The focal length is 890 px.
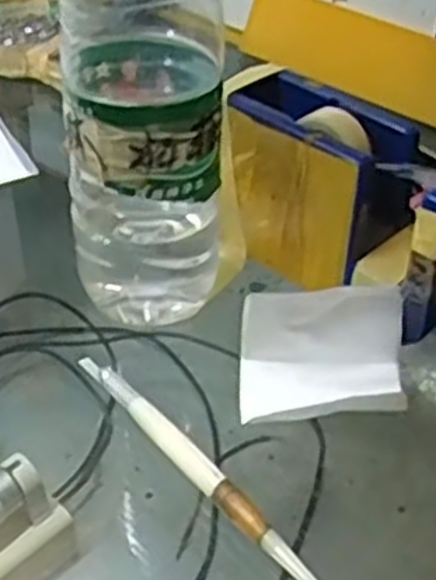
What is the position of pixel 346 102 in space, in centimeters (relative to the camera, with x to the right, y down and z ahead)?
(5.9, -8.5, 40.1)

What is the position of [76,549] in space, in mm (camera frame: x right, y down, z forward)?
(-80, 148, 517)

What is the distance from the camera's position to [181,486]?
1.783 feet

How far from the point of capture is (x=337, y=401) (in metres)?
0.355

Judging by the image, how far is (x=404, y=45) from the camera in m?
0.548

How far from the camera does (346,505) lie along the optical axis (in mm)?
545

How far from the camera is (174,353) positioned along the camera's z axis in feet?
2.057

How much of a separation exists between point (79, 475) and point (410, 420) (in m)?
0.215

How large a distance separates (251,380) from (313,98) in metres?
0.136

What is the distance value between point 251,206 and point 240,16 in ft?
0.873

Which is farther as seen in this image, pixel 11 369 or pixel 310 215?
pixel 11 369

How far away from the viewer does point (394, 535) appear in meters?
0.530

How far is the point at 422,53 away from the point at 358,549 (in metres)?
0.300

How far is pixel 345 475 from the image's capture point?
0.557 m

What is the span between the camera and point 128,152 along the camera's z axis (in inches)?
13.31

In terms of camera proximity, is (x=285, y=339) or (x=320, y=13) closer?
(x=285, y=339)

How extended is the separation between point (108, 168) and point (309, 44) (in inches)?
11.53

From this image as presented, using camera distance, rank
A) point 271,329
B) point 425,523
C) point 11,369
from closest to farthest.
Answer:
point 271,329 → point 425,523 → point 11,369

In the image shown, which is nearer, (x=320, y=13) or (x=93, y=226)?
(x=93, y=226)

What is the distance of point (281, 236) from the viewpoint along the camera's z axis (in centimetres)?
41.7

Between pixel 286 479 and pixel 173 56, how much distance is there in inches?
11.37

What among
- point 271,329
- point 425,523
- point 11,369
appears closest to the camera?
point 271,329

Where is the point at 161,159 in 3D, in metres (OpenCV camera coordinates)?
(-0.021, -0.050, 0.341)
